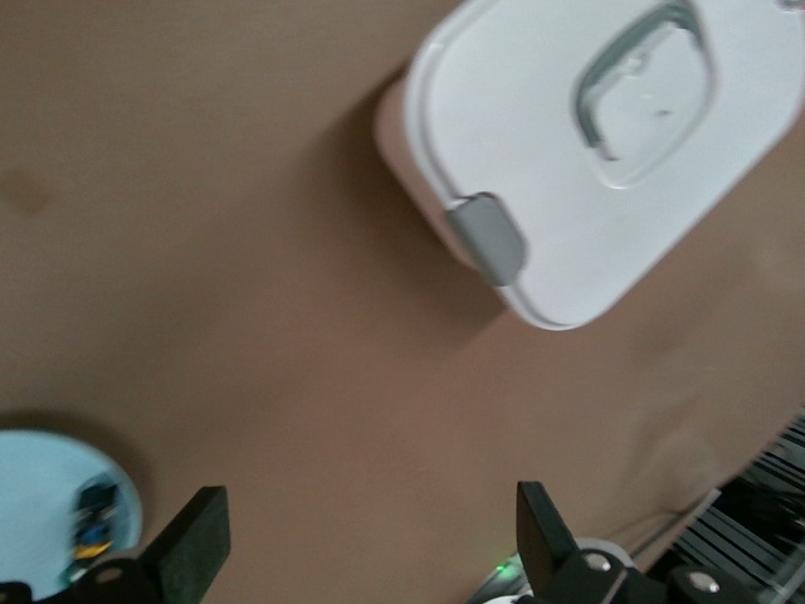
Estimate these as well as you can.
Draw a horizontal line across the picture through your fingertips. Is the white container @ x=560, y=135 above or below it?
The white container @ x=560, y=135 appears above the fingertips in the picture.
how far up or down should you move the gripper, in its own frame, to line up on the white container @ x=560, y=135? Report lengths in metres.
Move 0.162 metres up.
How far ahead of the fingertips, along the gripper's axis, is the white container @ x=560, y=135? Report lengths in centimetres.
The white container @ x=560, y=135 is 17.2 centimetres ahead.
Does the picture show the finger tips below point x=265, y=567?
No.
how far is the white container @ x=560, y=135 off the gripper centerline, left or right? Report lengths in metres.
Roughly 0.112 metres to the right.
